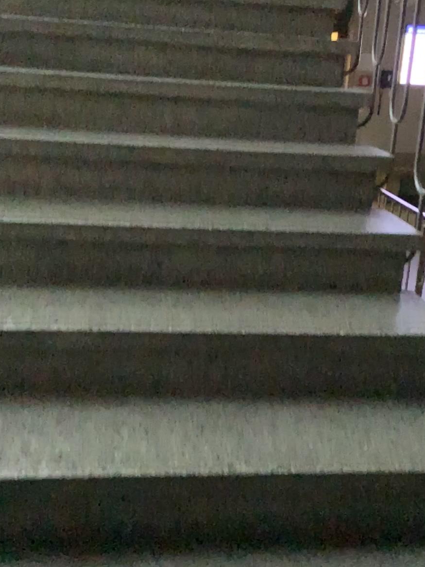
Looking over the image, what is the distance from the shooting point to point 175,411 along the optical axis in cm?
162

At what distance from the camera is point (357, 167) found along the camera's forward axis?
2244mm

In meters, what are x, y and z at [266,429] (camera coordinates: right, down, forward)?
(0.11, 0.29, 1.55)

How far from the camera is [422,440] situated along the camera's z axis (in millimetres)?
1543

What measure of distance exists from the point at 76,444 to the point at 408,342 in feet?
2.38

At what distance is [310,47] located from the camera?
108 inches

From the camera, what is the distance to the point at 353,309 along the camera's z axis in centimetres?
182

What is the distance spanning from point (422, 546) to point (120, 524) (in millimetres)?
587

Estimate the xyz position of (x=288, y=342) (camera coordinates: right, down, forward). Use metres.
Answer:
(0.16, 0.13, 1.63)

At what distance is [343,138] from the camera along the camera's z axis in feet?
7.92

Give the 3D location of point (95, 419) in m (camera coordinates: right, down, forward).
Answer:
(-0.23, 0.27, 1.55)

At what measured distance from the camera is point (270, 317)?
68.4 inches

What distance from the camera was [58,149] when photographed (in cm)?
212

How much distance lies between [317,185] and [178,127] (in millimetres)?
467

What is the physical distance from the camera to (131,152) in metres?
2.13

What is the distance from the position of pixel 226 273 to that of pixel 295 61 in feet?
3.57

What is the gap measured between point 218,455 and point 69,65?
1524 mm
